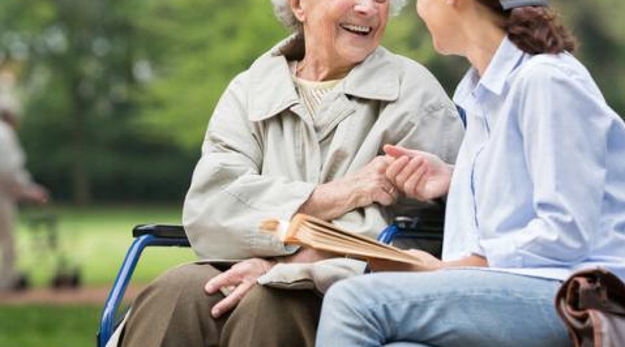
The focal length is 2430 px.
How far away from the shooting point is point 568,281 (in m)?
4.79

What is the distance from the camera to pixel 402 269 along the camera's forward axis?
5.69 m

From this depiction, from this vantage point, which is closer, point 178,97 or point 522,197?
point 522,197

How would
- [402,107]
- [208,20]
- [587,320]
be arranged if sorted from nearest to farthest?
[587,320], [402,107], [208,20]

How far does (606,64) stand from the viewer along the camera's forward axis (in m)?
69.3

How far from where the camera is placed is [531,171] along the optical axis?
5.30 m

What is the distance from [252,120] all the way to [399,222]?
66 centimetres

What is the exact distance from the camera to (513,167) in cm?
541

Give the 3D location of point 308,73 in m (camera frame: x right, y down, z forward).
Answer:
(-0.01, -0.29, 7.12)

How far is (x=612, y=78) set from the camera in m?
69.7

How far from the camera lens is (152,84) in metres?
79.8

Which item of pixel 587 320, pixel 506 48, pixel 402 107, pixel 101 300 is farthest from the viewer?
pixel 101 300

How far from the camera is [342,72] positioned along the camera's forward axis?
23.2 ft

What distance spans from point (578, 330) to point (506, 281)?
15.6 inches

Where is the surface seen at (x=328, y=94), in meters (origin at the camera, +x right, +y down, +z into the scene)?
(0.04, -0.22, 6.86)

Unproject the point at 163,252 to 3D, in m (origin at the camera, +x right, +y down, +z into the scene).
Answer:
(-2.67, 1.42, 43.71)

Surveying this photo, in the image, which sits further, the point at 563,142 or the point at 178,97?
the point at 178,97

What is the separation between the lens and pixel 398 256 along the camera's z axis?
5635 millimetres

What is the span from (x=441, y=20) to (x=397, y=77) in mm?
1010

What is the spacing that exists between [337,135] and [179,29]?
231ft

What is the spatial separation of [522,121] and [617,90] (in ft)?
214

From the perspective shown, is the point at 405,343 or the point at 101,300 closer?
the point at 405,343

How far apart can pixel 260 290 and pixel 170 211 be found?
69094 millimetres
